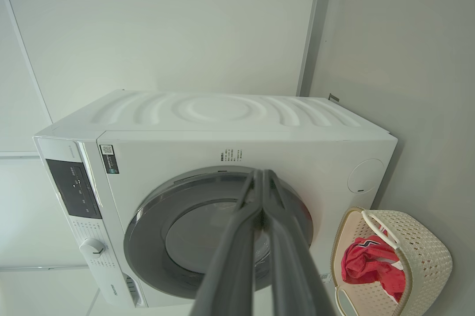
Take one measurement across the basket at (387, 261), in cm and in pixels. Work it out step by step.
Real span ≈ 27.3 cm
Endpoints: (331, 261), (451, 261)
Span in the image = 451 − 331 = 120 px
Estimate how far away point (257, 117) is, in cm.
58.3
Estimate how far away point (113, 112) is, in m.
0.540
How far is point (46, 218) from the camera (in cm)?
114.8
